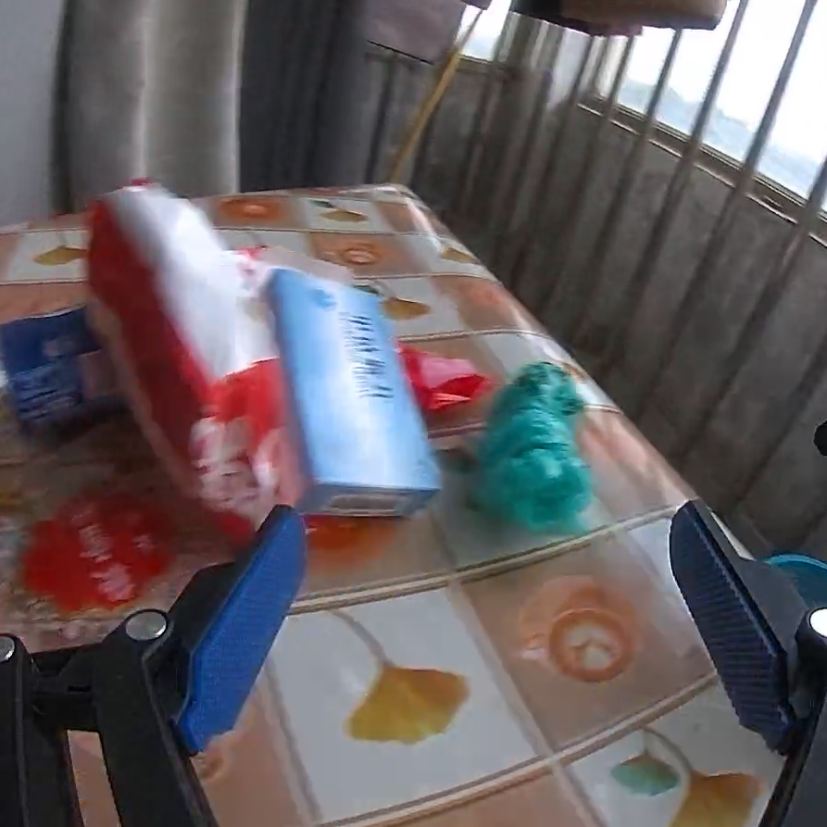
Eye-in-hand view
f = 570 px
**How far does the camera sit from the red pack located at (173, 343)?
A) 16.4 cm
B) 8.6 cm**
A)

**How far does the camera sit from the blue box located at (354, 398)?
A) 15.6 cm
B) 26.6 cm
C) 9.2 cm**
B)

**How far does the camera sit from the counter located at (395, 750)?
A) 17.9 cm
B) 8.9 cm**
A)

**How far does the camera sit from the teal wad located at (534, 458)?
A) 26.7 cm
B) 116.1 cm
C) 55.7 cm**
A)

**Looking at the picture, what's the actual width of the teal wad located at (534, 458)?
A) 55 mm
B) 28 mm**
A)

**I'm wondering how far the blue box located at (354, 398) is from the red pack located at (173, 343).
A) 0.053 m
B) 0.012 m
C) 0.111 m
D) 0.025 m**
C)

